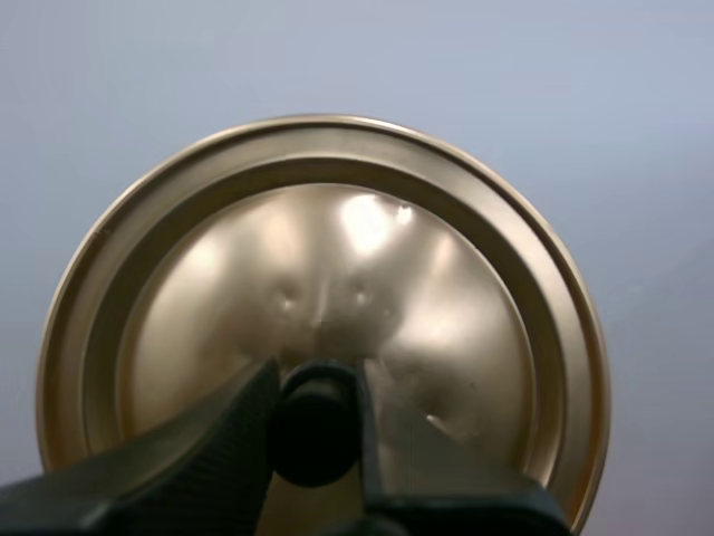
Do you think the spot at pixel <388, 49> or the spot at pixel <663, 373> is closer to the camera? The spot at pixel <388, 49> is in front.
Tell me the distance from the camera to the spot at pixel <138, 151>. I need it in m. It's about 0.442 metres away.
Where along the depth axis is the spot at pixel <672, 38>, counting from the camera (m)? The depth is 0.487 metres.
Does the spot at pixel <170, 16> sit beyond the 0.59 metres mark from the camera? No.
